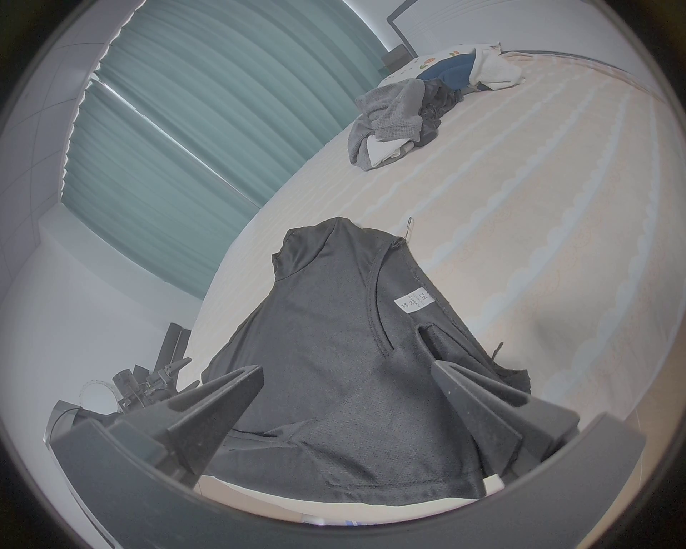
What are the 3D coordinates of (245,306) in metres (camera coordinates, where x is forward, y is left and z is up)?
(0.445, 0.252, -0.083)

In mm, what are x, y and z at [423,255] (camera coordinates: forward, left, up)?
(190, -87, 21)

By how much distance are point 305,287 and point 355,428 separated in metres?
0.21

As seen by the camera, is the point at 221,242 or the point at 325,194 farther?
the point at 221,242

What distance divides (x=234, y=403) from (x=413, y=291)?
164 millimetres

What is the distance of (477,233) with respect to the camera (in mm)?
158

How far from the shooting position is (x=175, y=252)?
5.416 ft

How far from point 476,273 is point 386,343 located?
4.04 inches

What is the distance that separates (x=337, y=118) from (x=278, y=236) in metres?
1.29

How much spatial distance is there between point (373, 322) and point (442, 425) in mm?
110

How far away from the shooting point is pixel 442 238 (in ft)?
0.60

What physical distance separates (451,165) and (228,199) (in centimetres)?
180.5

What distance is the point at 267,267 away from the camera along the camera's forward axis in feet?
1.55

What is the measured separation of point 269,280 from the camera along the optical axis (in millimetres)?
415

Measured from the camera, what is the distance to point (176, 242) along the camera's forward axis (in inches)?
62.53

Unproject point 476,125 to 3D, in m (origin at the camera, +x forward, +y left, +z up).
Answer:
(0.229, -0.241, 0.270)

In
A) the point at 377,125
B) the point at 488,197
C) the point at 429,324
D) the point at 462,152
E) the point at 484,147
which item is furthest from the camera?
the point at 377,125

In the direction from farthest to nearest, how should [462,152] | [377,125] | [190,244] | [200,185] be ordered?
[190,244] > [200,185] > [377,125] > [462,152]

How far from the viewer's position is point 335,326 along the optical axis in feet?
0.70

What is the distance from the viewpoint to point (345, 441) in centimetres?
12.0

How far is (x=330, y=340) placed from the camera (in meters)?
0.21

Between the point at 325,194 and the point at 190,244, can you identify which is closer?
the point at 325,194

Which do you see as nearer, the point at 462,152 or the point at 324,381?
the point at 324,381
